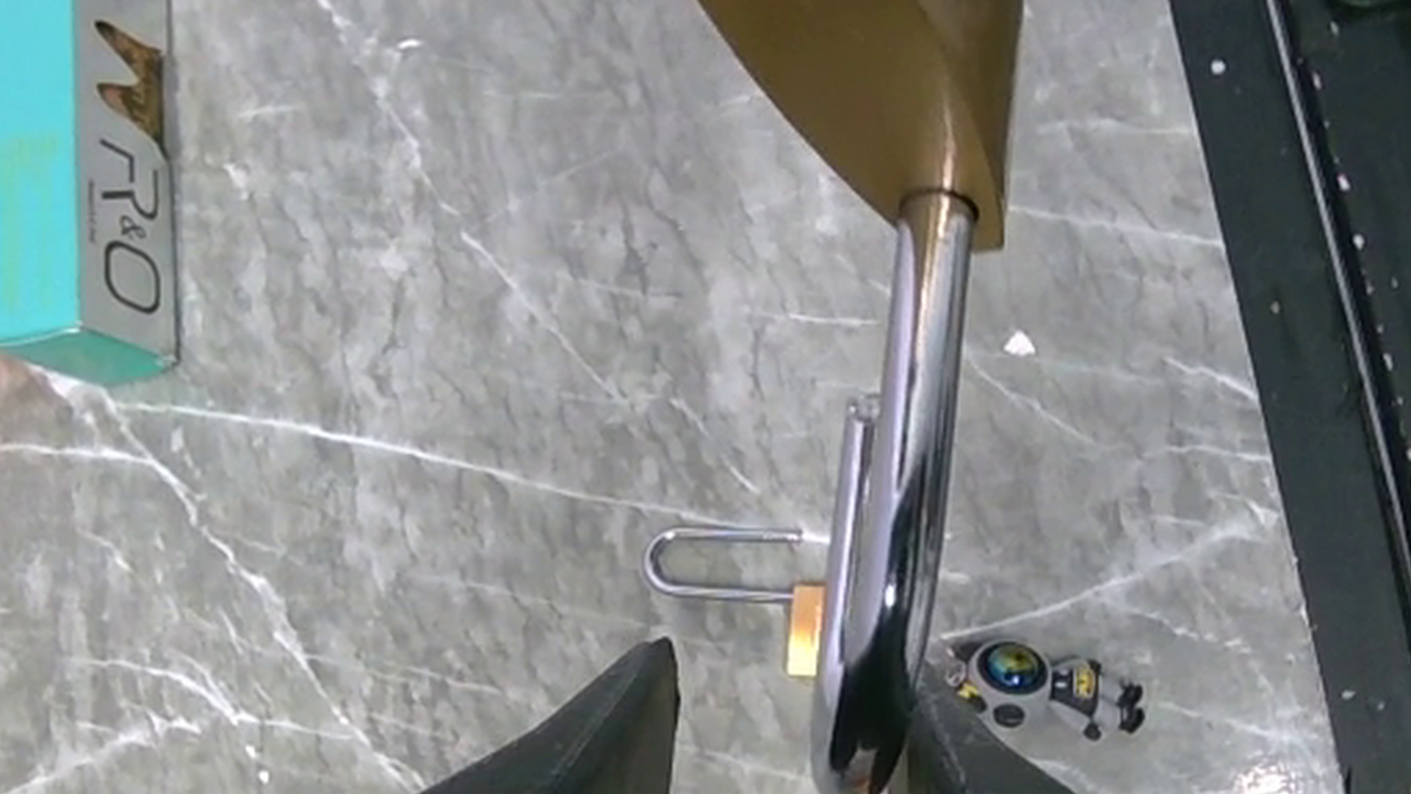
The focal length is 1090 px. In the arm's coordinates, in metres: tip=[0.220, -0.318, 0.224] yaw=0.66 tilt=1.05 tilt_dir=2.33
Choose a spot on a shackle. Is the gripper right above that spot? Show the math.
Shackle: at (897, 543)
Going straight down, the gripper lands at: (918, 707)
Offset right in the picture ≈ 0.021 m
Offset up in the picture ≈ 0.012 m
Picture right, in the arm's axes = (cos(yaw), sin(yaw)) = (cos(0.66), sin(0.66)) = (0.790, 0.613)
Picture up, in the arm's axes = (-sin(yaw), cos(yaw)) = (-0.613, 0.790)
Move = offset right × picture right + offset up × picture up = 0.021 × (0.790, 0.613) + 0.012 × (-0.613, 0.790) = (0.009, 0.022) m
Target = tip + move = (0.220, -0.318) + (0.009, 0.022) = (0.229, -0.296) m
Distance to move = √(0.009² + 0.022²) = 0.024 m
Lined up (within 0.02 m)? 0.024 ≥ 0.02, so no
